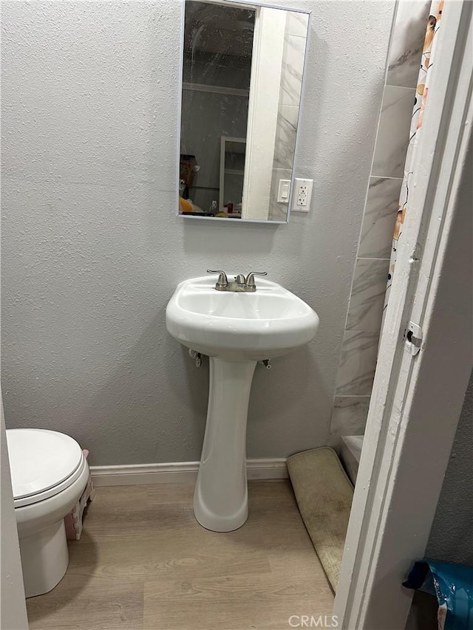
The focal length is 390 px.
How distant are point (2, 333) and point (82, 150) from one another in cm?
69

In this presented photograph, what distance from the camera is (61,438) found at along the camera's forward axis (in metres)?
1.25

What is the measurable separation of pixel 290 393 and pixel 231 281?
1.82 feet

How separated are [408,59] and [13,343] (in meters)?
1.69

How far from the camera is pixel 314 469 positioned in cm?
160

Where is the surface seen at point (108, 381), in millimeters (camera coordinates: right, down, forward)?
(-493, 256, 1479)

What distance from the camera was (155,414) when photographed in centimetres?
155

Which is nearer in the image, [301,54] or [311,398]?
[301,54]

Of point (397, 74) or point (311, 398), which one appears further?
point (311, 398)

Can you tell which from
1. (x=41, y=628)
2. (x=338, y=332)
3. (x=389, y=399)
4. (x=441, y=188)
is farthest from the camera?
(x=338, y=332)

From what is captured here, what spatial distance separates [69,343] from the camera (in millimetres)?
1416

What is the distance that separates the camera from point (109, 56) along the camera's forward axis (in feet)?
3.92

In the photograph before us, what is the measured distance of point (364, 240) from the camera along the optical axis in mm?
1483

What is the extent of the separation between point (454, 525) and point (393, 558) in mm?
117

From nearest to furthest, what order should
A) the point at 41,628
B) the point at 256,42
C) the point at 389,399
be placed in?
the point at 389,399
the point at 41,628
the point at 256,42

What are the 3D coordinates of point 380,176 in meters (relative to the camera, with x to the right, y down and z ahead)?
(0.53, -0.51, 1.42)

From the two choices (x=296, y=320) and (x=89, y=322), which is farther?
(x=89, y=322)

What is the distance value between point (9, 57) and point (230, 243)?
87 cm

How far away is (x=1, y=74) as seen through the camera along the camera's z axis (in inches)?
45.5

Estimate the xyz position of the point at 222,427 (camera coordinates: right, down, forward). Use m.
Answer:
(-0.05, 0.39, 1.35)

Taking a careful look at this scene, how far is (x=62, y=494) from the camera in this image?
41.7 inches

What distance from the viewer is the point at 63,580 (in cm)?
119

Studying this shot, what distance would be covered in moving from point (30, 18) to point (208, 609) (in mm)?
1817
